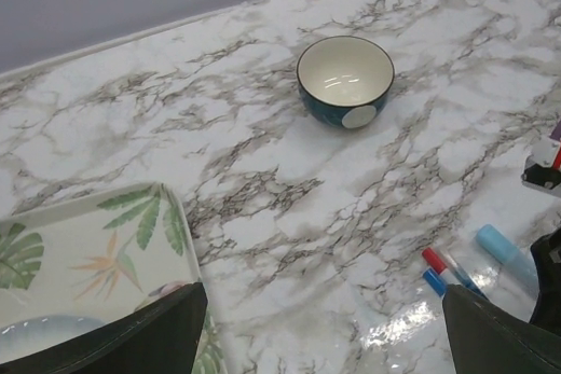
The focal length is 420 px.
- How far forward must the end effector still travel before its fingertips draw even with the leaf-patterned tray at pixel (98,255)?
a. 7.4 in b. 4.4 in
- a
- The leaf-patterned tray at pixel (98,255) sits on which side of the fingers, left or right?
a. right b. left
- b
